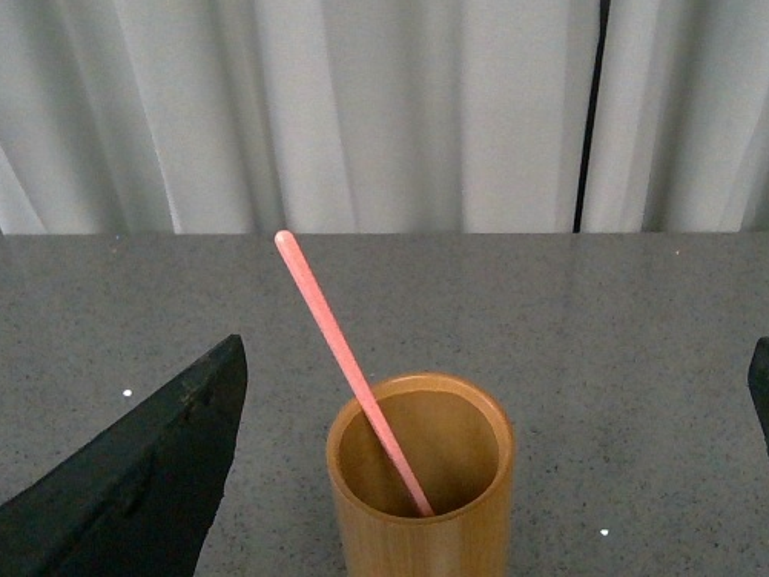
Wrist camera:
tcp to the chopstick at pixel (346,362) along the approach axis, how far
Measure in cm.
13.1 centimetres
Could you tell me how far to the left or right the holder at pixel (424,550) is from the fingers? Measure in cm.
1.3 centimetres to the left
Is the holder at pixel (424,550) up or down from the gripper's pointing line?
down
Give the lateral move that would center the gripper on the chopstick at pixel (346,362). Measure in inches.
1.9 inches to the left
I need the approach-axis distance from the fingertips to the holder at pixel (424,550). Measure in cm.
6.7 centimetres
